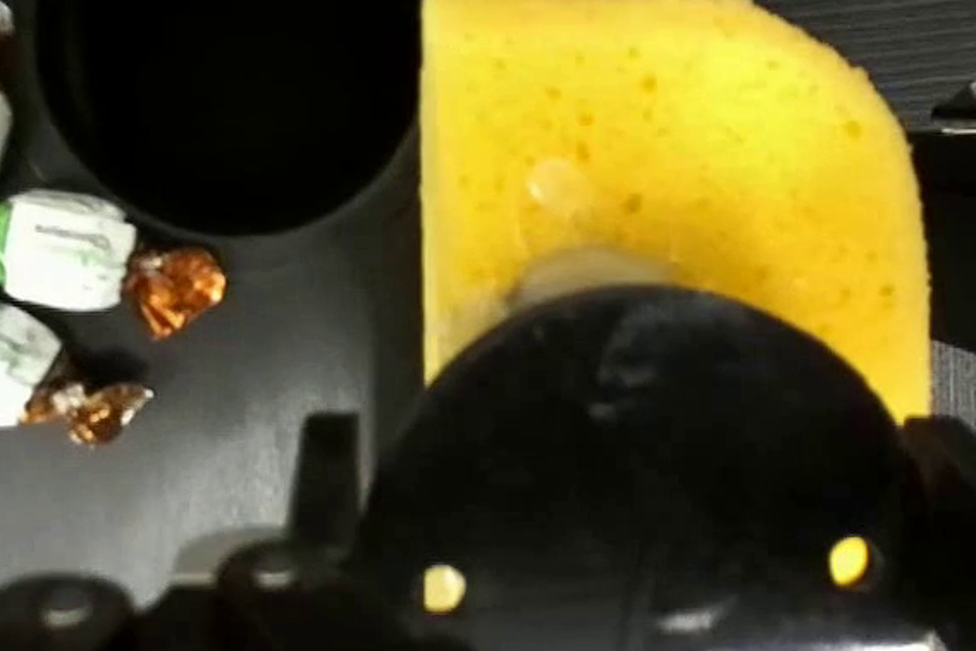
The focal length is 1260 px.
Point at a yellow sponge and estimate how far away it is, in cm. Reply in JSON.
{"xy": [653, 128], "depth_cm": 16.7}
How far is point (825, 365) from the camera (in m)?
0.145
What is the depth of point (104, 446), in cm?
24.8
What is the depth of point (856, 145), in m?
0.168
